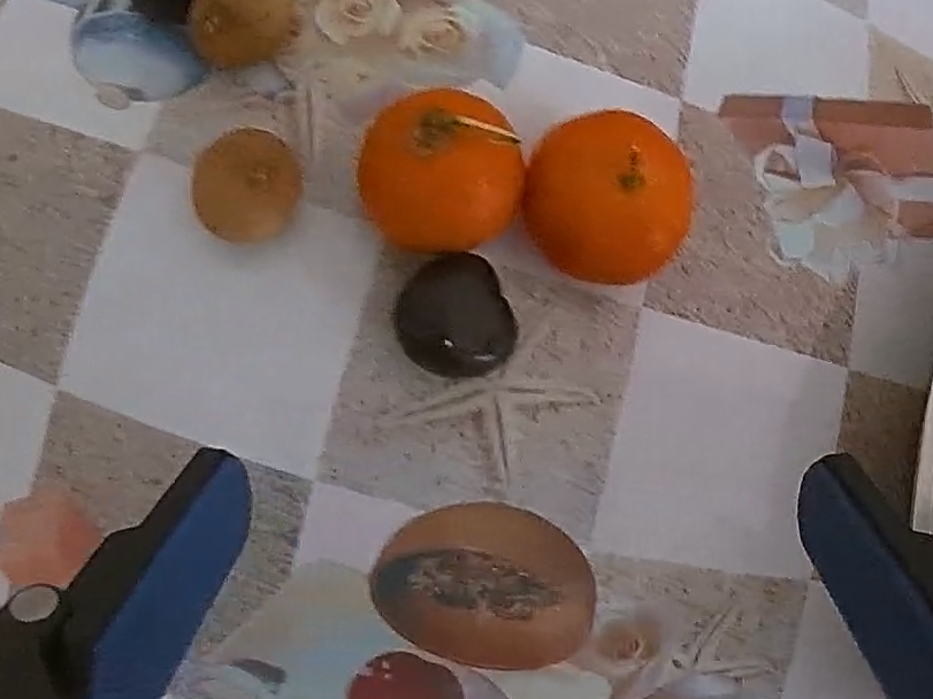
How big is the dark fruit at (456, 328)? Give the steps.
True size ≈ 2.6 cm
Endpoints: (427, 263), (477, 375)
Apparent size = √((477 - 427)² + (375 - 263)²) = 123 px
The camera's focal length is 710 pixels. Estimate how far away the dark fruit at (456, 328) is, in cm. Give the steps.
Depth = focal length · true size / apparent size = 710 · 2.6 / 123 = 15.0 cm
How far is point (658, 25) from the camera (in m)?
0.198
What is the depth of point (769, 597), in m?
0.163
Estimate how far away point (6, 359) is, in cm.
13.6
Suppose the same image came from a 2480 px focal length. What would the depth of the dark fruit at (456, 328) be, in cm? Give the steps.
Depth = focal length · true size / apparent size = 2480 · 2.6 / 123 = 52.4 cm
